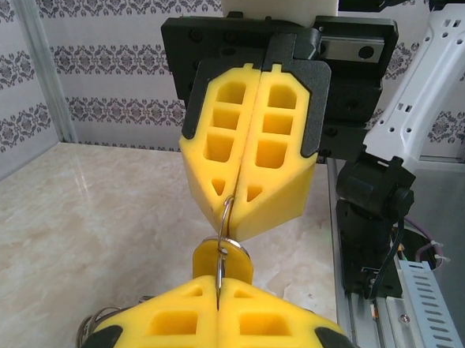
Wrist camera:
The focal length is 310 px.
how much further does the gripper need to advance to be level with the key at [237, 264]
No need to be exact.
I'd say 0.01 m.
